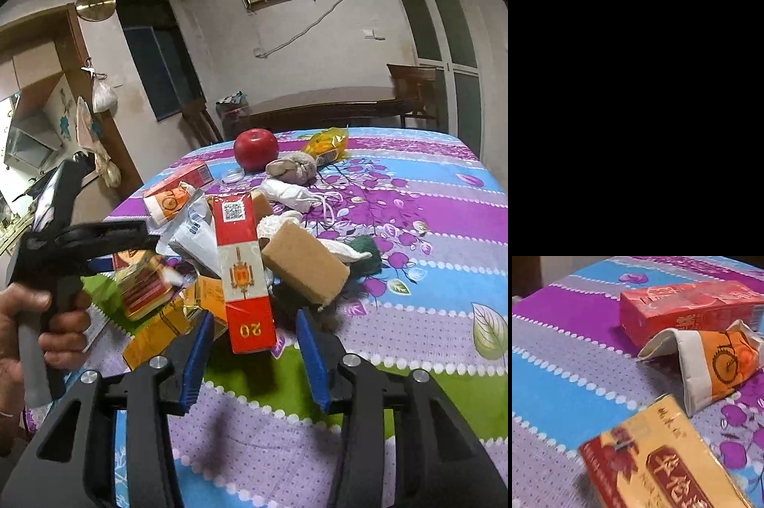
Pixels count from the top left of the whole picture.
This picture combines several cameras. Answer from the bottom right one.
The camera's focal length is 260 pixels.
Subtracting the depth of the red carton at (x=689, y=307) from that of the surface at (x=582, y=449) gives -3.7 in.
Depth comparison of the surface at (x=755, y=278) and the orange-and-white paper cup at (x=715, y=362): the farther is the surface at (x=755, y=278).
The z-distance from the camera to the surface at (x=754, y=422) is 6.8 in.
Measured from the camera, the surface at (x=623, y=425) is 5.2 in away.
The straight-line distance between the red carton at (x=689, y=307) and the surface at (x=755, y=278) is 11.8 in.
